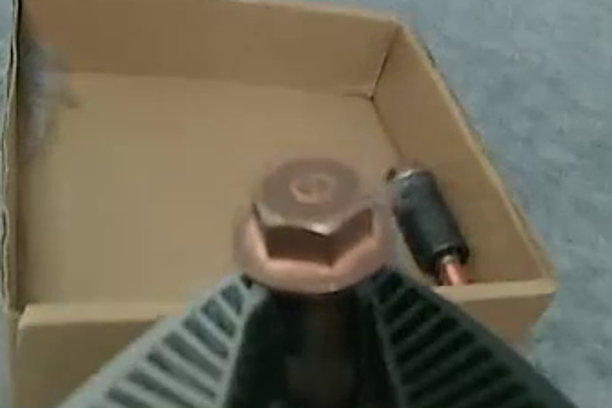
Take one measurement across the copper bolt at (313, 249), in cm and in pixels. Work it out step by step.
Physical size: about 3.0 cm
Endpoints: (285, 364), (335, 162)
Size in the image = sqrt((335 - 285)^2 + (364 - 162)^2) = 208 px
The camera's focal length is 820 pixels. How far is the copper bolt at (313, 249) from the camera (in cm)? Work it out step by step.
Depth = focal length * physical size / size in the image = 820 * 3.0 / 208 = 11.8 cm
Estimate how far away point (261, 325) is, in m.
0.111
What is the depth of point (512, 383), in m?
0.092
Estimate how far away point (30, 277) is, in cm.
24.3
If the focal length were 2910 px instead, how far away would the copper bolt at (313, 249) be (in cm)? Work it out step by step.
Depth = focal length * physical size / size in the image = 2910 * 3.0 / 208 = 42.0 cm
